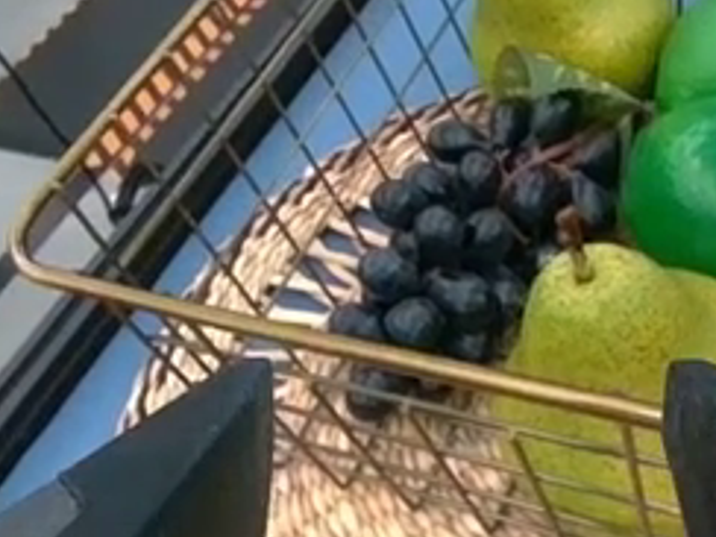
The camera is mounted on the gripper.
(1) Where along the depth axis is point column 45, row 110, counting from the camera? A rough figure will do. Spell it out.
Solution: Two hundred ten centimetres
(2) Along the viewing direction, how far away is point column 635, row 368? A rough figure will do. Spell it out.
Solution: Twenty-three centimetres
(3) depth of point column 107, row 368
A rough figure will do. Spell it out.
Solution: Thirty-eight centimetres
(4) Is point column 711, row 444 nearer to the point the photo was taken from than point column 559, row 142?
Solution: Yes
(5) What's the depth to point column 459, row 127? A rough figure will do. Spell it out.
Solution: Thirty-five centimetres
(6) Estimate the camera's range to point column 450, row 145. A rough figure will do. Spell it out.
Solution: Thirty-five centimetres
(7) How far apart, point to point, are point column 45, row 110 and point column 459, row 127? A rough figure will do. Spell it out.
Solution: One hundred ninety-two centimetres
